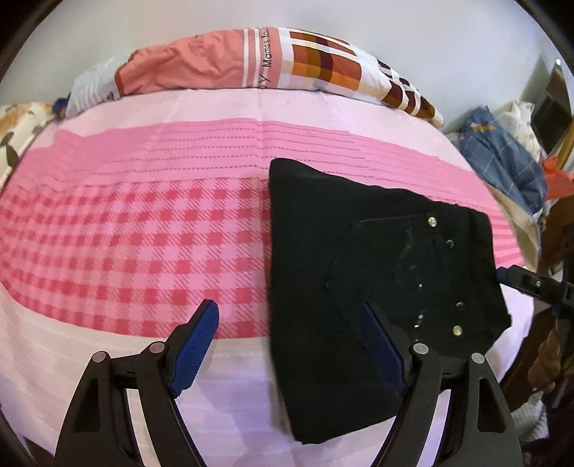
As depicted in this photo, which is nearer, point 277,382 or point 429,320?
point 277,382

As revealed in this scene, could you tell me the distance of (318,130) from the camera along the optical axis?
309mm

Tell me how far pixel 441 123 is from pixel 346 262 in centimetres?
71.5

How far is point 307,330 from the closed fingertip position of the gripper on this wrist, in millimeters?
30

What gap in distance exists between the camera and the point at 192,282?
0.16 metres

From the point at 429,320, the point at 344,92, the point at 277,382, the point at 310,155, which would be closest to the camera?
the point at 277,382

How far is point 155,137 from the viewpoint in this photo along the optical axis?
9.27 inches

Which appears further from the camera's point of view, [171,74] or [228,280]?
[171,74]

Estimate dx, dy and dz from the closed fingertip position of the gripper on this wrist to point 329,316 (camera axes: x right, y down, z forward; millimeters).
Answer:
(29, 15, 13)

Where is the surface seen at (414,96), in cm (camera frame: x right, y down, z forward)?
(36.3, -41.5, 45.0)

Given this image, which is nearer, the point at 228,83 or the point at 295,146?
the point at 295,146

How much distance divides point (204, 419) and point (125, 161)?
277mm

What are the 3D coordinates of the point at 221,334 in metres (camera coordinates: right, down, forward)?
(-0.046, 0.064, 0.141)

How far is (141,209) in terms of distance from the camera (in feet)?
0.59

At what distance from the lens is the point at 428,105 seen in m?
0.47

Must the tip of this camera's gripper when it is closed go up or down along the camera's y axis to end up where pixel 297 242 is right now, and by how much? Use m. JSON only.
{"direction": "up", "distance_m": 0.035}

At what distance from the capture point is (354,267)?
15.6 centimetres

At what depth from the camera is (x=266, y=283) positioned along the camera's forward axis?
0.17 metres

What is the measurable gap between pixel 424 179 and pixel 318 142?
7.53 inches

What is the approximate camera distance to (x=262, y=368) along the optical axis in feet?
0.43

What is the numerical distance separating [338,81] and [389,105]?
0.611 feet

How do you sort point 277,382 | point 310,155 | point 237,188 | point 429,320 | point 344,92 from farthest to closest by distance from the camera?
point 344,92, point 310,155, point 237,188, point 429,320, point 277,382

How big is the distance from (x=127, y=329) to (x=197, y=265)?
78mm

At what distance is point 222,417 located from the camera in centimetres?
10.4

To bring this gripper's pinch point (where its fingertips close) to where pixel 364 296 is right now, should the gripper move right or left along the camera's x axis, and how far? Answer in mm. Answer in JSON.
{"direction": "right", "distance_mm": 55}

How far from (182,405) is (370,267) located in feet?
0.54

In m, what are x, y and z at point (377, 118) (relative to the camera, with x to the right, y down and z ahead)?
(0.197, -0.271, 0.402)
